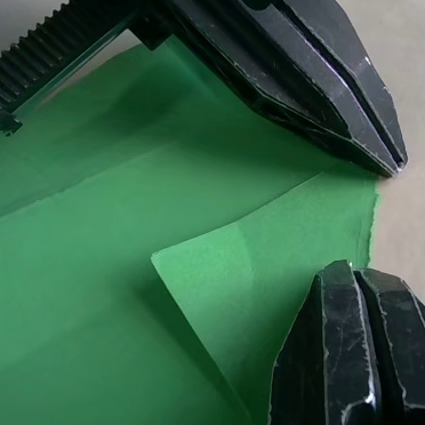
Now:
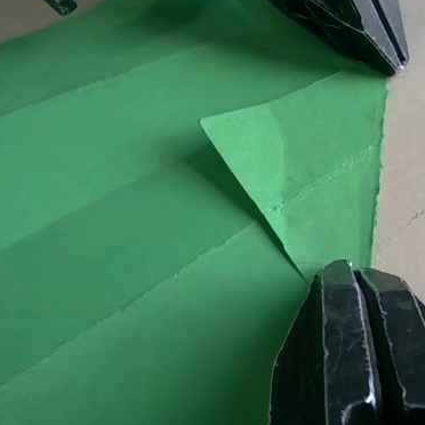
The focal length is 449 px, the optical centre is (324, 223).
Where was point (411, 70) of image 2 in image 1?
[405, 165]
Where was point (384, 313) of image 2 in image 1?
on the gripper
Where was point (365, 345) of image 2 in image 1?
on the gripper
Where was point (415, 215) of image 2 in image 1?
hidden
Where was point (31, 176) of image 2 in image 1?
out of view
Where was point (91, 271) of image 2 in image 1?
out of view
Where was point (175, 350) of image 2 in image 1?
out of view
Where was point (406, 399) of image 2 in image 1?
on the gripper
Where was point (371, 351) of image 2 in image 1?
on the gripper
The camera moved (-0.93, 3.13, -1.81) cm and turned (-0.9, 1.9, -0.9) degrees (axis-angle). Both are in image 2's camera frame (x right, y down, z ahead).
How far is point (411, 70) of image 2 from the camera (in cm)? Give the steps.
Same point in image 1: (405, 165)
Lens distortion: small
Corrected for the turn = (405, 165) rotated by (0.9, -1.9, 0.9) degrees = (391, 159)
Shift in y = 159 − 70 = 89 px
Pixels from centre = 159 − 223 = -64 px
Depth = (focal length × move down − pixels from centre × move ahead) / shift = (449 × 3.13 − (-64) × (-1.81)) / 89 = (1405.37 − 115.84) / 89 = 1289.53 / 89 = 14.5 cm
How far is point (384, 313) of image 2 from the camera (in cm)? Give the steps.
Same point in image 1: it moves with the camera, so can't triangulate
Estimated depth ≈ 7.2 cm
